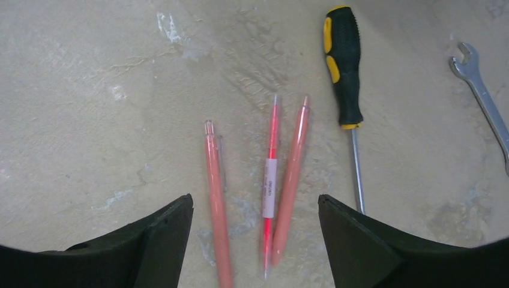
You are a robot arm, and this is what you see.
From the tips of the fingers, how far forward along the approach axis is the wrench in centimeters? Digits only.
Answer:
16.6
Report the distance the screwdriver lies ahead of the fingertips along the gripper's heading. Measure in centimeters. Digits only.
Answer:
12.6
right shift needed to reach the screwdriver?
Answer:
yes
how much left or right till im lined up with the wrench
Measure in centimeters. Digits only. Count left as positive.
Answer:
-22.2
